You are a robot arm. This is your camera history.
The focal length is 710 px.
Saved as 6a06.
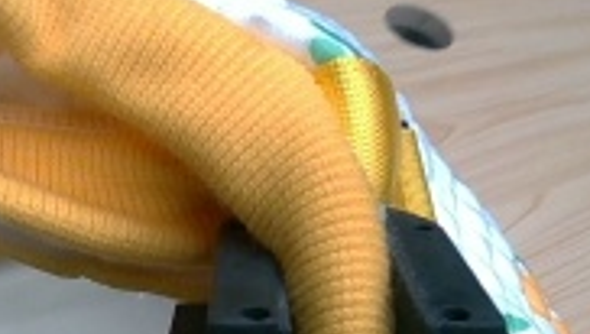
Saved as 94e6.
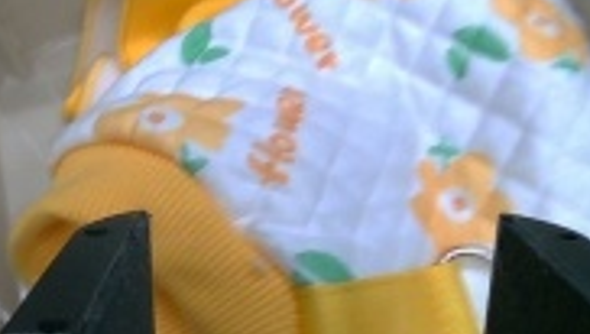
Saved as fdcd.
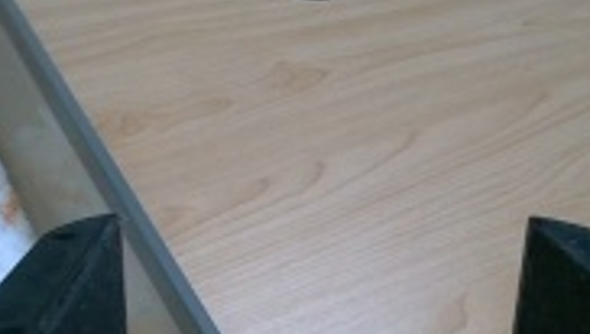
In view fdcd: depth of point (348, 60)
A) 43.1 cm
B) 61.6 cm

A

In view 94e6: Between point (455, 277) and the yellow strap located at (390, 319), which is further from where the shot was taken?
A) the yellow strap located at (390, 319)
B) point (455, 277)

B

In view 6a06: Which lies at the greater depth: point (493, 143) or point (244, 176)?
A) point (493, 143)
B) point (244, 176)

A

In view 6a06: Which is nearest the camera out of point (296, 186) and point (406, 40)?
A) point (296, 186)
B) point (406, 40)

A

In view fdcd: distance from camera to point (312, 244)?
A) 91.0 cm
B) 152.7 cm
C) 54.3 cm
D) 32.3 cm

D

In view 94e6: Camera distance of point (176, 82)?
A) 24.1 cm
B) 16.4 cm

B

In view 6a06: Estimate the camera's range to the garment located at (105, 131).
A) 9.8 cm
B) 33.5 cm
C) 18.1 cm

A

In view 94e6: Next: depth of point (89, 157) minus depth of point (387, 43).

-2.9 cm

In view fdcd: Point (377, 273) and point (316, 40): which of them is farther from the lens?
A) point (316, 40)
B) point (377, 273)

A

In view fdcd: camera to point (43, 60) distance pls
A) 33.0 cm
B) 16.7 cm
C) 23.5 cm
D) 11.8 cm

C

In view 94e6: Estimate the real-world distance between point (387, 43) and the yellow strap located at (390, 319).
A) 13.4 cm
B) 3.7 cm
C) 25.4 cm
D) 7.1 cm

D

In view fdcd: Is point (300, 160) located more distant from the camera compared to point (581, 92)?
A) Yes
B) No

B

